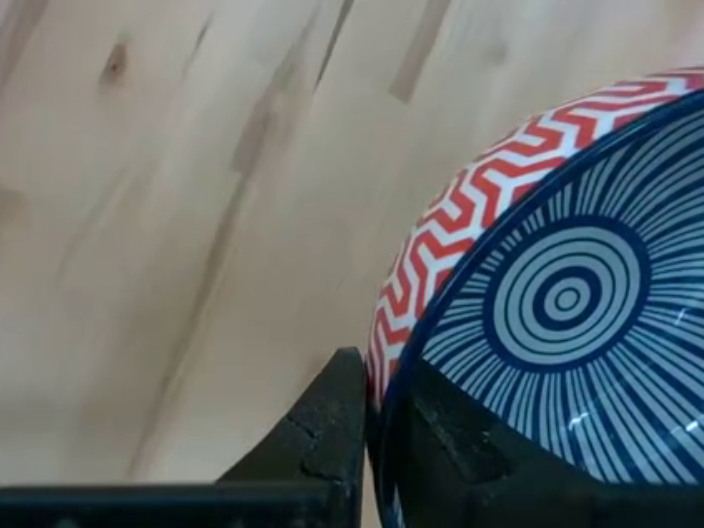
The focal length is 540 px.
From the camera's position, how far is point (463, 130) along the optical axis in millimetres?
273

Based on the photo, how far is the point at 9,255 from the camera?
22.1 cm

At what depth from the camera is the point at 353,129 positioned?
0.849 ft

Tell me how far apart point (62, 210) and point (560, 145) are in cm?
21.1

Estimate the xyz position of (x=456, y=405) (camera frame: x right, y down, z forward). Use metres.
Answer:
(0.015, 0.021, 0.079)

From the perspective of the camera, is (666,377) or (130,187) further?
(130,187)

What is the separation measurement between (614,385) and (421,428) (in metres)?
0.09

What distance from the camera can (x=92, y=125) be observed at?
229 mm

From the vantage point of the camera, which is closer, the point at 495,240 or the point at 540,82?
the point at 495,240

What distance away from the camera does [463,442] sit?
2.67 inches

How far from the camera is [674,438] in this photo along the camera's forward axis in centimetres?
13.9

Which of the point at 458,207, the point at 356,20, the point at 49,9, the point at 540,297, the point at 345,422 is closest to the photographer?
the point at 345,422

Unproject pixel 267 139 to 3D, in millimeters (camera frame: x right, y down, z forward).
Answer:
(-39, -57, 248)

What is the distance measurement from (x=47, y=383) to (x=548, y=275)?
209 mm

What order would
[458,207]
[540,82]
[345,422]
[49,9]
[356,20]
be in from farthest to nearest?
[540,82]
[356,20]
[49,9]
[458,207]
[345,422]

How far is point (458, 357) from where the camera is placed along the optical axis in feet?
0.42

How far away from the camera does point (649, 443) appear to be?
0.461 feet

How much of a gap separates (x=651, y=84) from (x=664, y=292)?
6.5cm

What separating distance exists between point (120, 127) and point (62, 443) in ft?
0.46

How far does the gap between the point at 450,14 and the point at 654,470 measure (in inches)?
8.71

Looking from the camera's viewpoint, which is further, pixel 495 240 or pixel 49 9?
pixel 49 9

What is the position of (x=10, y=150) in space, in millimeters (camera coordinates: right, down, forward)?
(-144, -48, 221)

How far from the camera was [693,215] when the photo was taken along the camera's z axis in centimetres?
12.6
